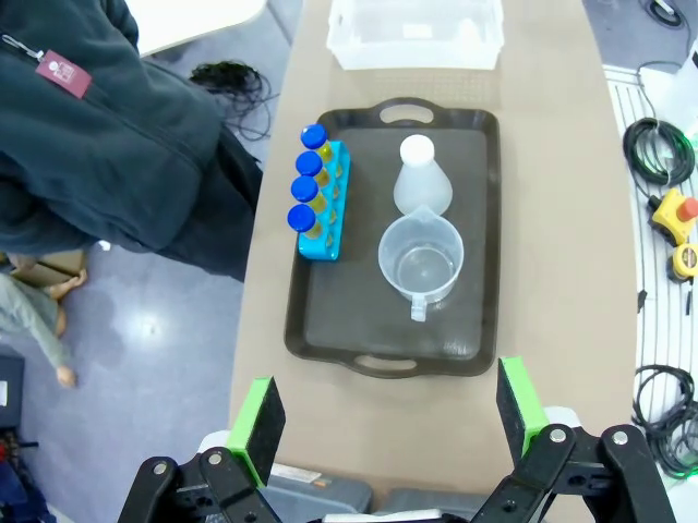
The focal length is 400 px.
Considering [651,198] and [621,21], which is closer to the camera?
[651,198]

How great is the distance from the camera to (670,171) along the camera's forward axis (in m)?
0.59

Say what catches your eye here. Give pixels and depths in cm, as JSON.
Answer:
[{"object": "dark tray", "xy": [327, 327], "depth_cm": 55.9}]

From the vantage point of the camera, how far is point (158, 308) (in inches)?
66.77

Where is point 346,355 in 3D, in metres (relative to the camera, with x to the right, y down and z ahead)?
(-0.008, 0.120, 0.532)

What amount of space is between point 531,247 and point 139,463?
1912 millimetres

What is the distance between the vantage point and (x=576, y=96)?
55.2 centimetres

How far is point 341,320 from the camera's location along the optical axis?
556mm

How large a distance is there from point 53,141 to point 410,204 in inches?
19.70

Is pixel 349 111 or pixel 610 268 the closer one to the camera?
pixel 610 268

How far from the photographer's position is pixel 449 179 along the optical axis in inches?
22.26

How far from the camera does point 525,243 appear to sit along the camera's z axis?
0.53m

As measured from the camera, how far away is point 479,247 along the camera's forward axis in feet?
1.75

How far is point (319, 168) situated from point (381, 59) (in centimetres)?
27.1

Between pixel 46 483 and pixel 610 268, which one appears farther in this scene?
pixel 46 483

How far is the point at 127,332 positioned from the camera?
5.634ft

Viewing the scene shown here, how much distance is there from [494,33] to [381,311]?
49.5 cm

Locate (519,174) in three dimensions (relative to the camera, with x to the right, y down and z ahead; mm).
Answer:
(251, -139, 548)
